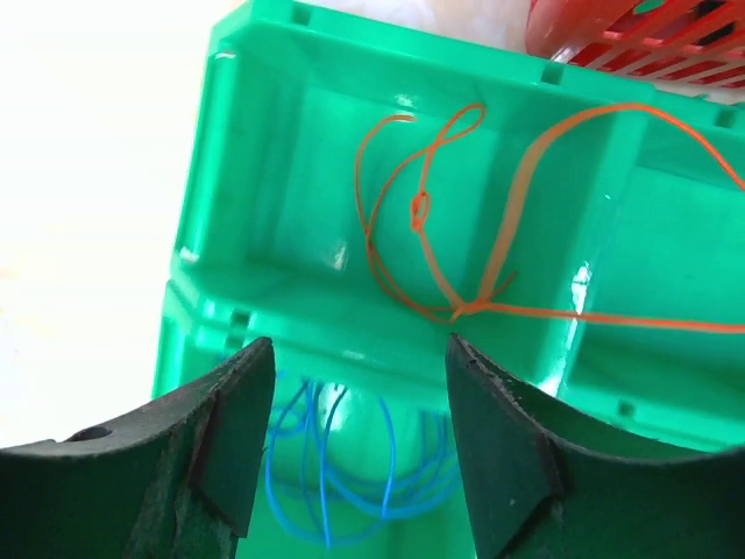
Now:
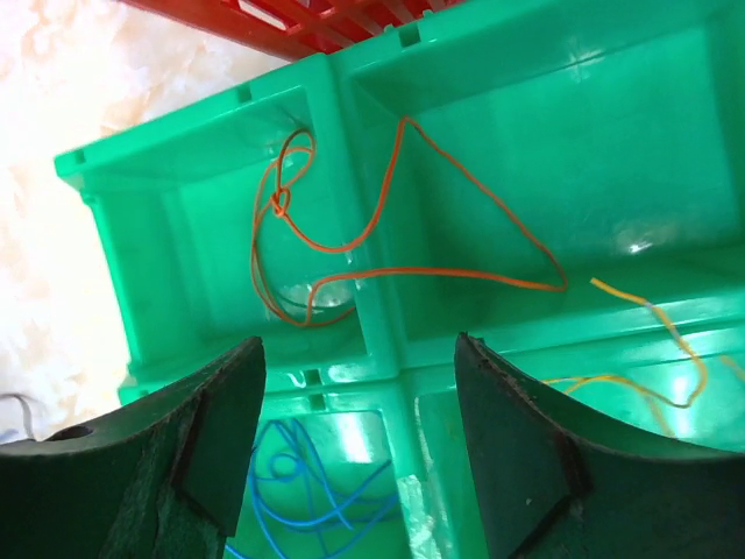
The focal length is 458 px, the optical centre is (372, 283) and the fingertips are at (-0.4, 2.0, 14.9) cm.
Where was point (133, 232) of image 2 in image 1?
[247, 112]
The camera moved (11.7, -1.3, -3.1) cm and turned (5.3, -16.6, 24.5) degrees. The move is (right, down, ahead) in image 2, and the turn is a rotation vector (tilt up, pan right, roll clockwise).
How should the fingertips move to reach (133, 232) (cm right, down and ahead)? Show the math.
Same point in image 1: (247, 112)
Lens distortion: small
Corrected for the turn = (247, 112) rotated by (-5.3, 16.6, -24.5) degrees = (334, 200)
Parallax in x = 334 - 133 = 201 px
Pixels from centre = 334 - 372 = -38 px
Depth = (focal length * move right - pixels from centre * move ahead) / parallax = (458 * 11.7 - (-38) * (-3.1)) / 201 = (5358.6 - 117.8) / 201 = 5240.8 / 201 = 26.1 cm
Right of the camera: about -13.8 cm
Down from the camera: about -2.9 cm
From the fingertips = (right, down, depth) - fingertips = (-13.8, -2.9, 26.1) - (-0.4, 2.0, 14.9) = (-13.4, -4.9, 11.2) cm
Is that point where the fingertips would close? no
